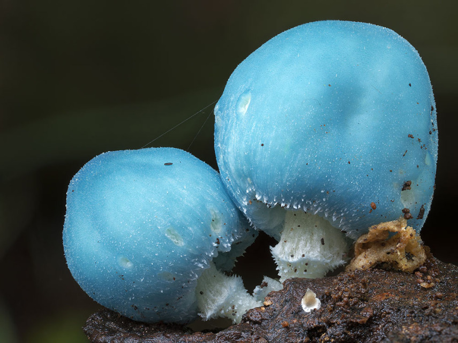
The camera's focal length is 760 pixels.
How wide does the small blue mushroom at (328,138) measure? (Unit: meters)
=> Around 0.013 m
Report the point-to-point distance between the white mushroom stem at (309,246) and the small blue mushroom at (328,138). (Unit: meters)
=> Around 0.008 m
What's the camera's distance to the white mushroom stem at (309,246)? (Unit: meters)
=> Around 0.047 m
